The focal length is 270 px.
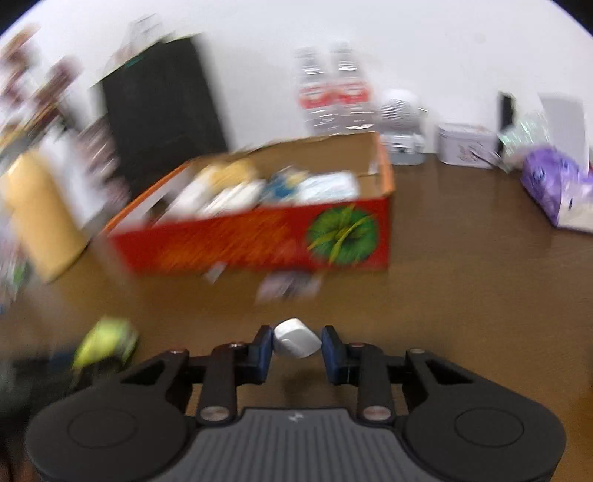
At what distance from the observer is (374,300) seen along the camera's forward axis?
0.685ft

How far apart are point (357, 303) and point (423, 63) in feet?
1.48

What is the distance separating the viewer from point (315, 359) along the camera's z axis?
0.18m

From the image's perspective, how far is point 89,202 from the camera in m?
0.73

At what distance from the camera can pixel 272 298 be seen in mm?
232

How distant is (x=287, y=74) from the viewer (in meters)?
0.42

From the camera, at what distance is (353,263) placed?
0.23 meters

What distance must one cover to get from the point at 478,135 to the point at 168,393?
50.6cm

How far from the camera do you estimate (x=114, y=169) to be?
0.52 meters

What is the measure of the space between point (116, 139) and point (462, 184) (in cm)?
65.9

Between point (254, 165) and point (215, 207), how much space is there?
4.72 inches

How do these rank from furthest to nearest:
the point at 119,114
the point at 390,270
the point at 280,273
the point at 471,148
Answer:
the point at 119,114
the point at 471,148
the point at 280,273
the point at 390,270

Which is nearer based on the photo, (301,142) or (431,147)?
(301,142)

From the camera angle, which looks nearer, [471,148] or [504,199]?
[504,199]

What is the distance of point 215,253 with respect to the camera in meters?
0.26

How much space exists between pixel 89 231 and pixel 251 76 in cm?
51.7

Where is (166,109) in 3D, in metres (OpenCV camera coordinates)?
(-0.234, -0.287, 0.399)

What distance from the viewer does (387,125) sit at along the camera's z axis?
0.40 m

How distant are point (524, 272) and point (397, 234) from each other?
0.14 meters

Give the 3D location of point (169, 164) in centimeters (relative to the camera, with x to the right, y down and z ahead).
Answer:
(-24.8, -20.2, 47.1)

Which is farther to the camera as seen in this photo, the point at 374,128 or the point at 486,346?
the point at 374,128

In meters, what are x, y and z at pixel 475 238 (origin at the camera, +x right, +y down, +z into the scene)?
(0.184, -0.030, 0.239)

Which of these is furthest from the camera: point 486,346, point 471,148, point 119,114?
point 119,114
